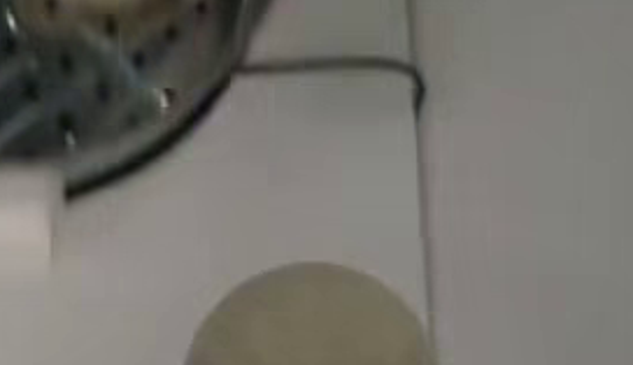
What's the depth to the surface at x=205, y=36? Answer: 41.0 cm
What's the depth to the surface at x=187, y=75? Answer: 40.2 cm
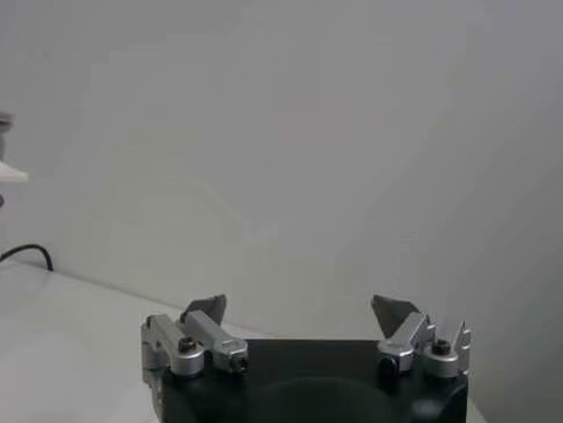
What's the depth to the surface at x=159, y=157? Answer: 56.9 cm
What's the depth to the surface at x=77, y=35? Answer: 57.3 cm
